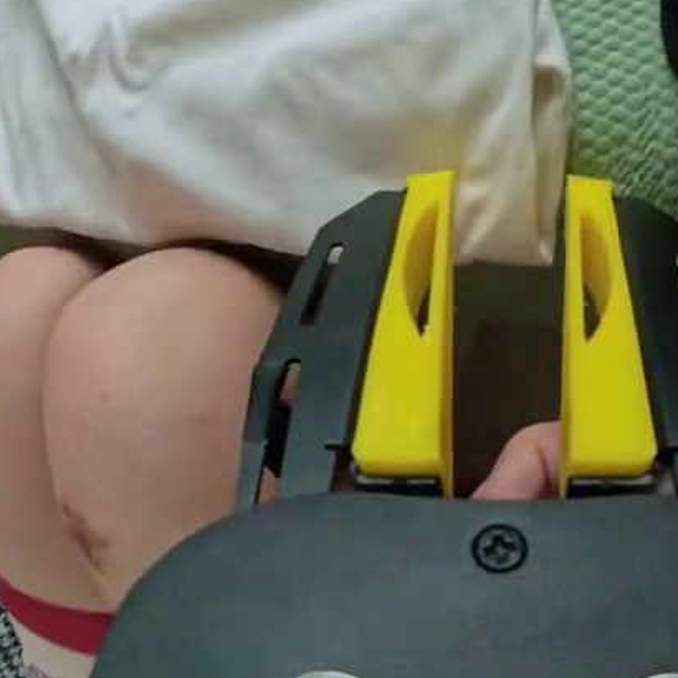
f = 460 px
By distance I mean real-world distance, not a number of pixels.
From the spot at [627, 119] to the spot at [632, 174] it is 0.8 in.
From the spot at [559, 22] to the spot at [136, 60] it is 7.7 in.
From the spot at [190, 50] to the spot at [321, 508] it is 7.9 in.
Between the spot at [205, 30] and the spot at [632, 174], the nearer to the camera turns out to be the spot at [632, 174].
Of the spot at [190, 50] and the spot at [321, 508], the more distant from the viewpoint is the spot at [190, 50].
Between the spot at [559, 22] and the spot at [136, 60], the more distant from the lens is the spot at [136, 60].
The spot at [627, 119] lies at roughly 4.7 in from the camera.
